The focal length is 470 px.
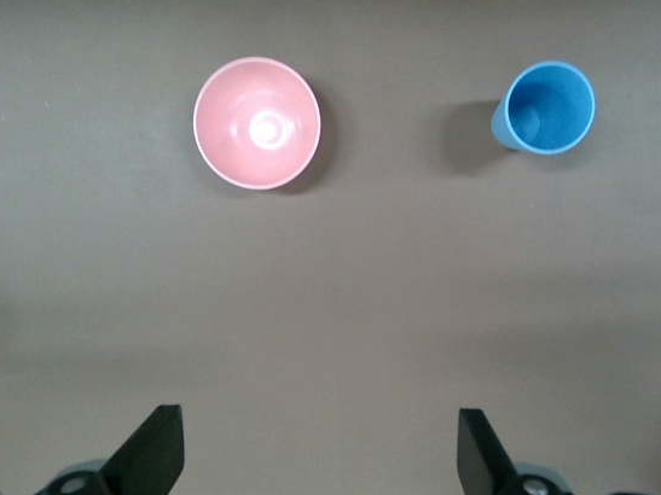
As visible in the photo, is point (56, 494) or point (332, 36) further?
point (332, 36)

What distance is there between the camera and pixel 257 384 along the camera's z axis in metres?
0.587

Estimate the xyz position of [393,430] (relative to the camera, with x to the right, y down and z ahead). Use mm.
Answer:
(79, 229, 579)

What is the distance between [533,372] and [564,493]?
1.652 ft

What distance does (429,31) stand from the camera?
0.522 m

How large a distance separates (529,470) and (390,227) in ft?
1.152

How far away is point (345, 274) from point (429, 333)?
0.125m

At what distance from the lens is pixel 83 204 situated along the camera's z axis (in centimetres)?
58.0

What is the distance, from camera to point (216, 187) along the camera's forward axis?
564 mm

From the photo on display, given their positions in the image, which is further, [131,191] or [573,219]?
[131,191]

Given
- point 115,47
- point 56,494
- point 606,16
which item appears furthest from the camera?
point 115,47

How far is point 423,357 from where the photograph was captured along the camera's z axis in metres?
0.565

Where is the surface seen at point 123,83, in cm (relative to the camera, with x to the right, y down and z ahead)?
(-24.2, -19.2, 55.9)

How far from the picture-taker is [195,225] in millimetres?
571

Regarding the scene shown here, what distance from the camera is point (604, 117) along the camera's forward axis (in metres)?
0.515

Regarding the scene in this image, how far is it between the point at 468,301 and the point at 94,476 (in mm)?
493

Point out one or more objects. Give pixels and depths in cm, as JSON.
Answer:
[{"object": "blue cup", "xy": [548, 106], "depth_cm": 49.0}, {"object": "pink bowl", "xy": [257, 122], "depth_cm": 53.9}]

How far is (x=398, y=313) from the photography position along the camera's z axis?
56.2 cm
